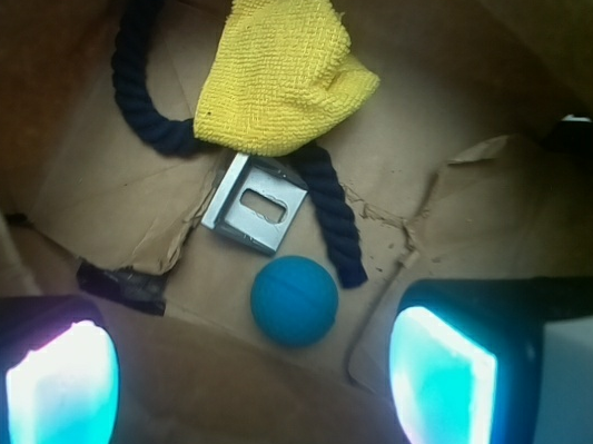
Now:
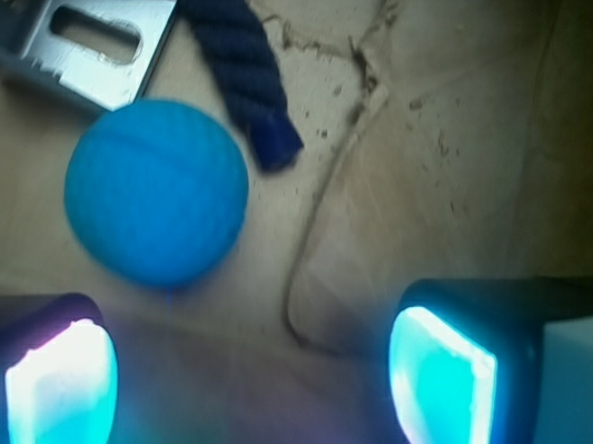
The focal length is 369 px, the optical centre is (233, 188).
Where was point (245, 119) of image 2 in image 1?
[337, 262]
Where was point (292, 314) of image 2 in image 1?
[350, 367]
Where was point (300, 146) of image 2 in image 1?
[366, 279]
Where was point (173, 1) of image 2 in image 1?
[305, 191]
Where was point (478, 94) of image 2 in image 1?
[476, 258]
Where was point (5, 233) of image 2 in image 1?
[203, 300]
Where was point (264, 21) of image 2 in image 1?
[353, 203]
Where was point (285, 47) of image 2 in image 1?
[364, 217]
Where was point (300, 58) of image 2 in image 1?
[372, 224]
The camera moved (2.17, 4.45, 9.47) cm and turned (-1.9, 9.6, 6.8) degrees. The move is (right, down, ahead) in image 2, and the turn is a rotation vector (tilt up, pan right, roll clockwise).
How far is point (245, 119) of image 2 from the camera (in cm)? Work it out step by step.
Same point in image 1: (337, 262)
Lens distortion: small
With the camera's turn undone = (337, 262) rotated by (1.9, -9.6, -6.8) degrees = (279, 238)
Disparity in y = 238 − 119 = 119 px
Pixels from centre = 238 − 188 = 50 px
Depth = (focal length × move down − pixels from centre × move ahead) ÷ disparity = (369 × 4.45 − 50 × 9.47) ÷ 119 = (1642.05 − 473.5) ÷ 119 = 1168.55 ÷ 119 = 9.8 cm
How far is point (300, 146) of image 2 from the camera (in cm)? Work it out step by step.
Same point in image 1: (366, 279)
Lens distortion: small
With the camera's turn undone = (366, 279) rotated by (1.9, -9.6, -6.8) degrees = (307, 250)
Disparity in y = 250 − 146 = 104 px
Pixels from centre = 250 − 188 = 62 px
Depth = (focal length × move down − pixels from centre × move ahead) ÷ disparity = (369 × 4.45 − 62 × 9.47) ÷ 104 = (1642.05 − 587.14) ÷ 104 = 1054.91 ÷ 104 = 10.1 cm
